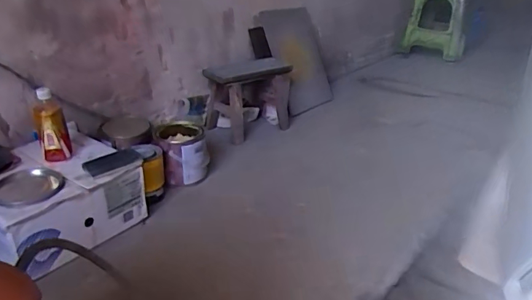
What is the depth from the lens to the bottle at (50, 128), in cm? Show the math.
Edge pixels: (40, 87), (60, 161)
Physical size across the line of sight ≈ 19.0 cm
Size in pixels = √((60 − 40)² + (161 − 87)²) = 77 px
Focal length ≈ 440 px
Depth = focal length × physical size ÷ size in pixels = 440 × 19.0 ÷ 77 = 108.6 cm
